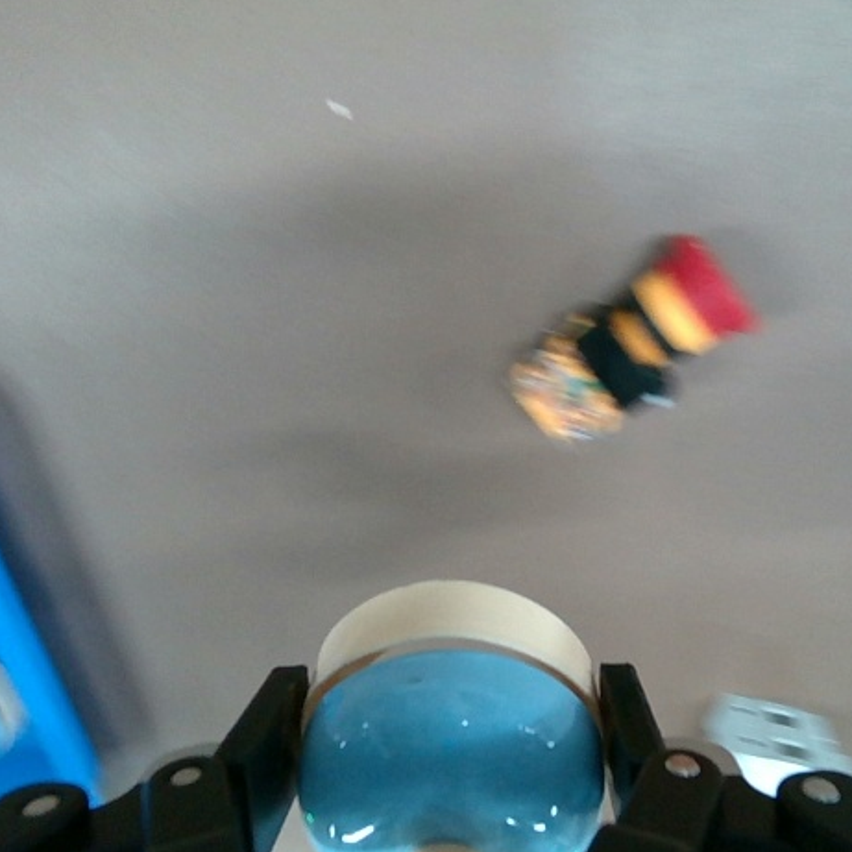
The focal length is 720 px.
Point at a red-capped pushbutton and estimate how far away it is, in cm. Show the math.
Position in the image: (631, 340)
Edge pixels: (535, 424), (727, 274)
Apparent size = √((727 - 535)² + (424 - 274)²) = 244 px
Physical size ≈ 7.9 cm
Distance = focal length · physical size / apparent size = 720 · 7.9 / 244 = 23.3 cm
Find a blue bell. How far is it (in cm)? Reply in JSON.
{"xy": [451, 751], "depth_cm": 11.3}
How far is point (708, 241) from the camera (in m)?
0.243
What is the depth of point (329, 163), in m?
0.247
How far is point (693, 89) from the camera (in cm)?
22.6
